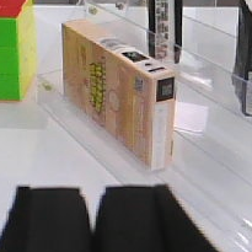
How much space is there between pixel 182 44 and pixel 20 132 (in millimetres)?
169

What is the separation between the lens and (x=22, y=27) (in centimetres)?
59.1

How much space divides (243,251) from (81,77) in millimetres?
220

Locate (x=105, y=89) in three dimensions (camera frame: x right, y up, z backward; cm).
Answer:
(-1.8, 3.2, -52.0)

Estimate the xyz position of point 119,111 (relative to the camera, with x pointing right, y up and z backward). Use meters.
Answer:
(-0.005, 0.012, -0.507)

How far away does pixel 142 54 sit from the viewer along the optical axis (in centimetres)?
49.2

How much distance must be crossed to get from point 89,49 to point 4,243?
0.443 m

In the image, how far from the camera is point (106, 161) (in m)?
0.513

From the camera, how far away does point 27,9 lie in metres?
0.617

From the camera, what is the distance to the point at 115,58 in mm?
493

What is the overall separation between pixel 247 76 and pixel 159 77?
0.234 ft

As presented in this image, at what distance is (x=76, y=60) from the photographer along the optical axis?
21.88 inches

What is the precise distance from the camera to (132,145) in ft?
1.654

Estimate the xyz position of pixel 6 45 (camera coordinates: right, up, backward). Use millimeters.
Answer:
(-116, 77, -578)

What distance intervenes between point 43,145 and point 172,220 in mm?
440

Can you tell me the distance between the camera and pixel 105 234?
0.101m

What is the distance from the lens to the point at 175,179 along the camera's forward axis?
19.38 inches

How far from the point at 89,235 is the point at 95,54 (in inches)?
16.89
